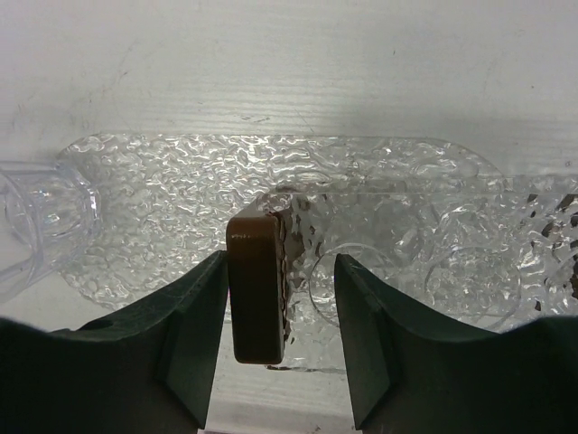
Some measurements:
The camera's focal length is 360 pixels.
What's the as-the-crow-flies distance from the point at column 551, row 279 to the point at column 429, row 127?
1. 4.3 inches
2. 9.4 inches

1.

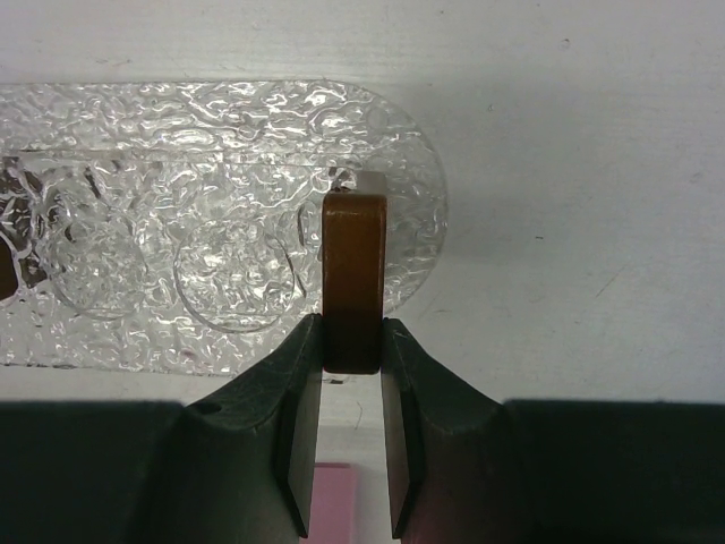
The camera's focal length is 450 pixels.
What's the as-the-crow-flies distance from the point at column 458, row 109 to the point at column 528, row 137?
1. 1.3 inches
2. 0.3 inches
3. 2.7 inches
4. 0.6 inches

1.

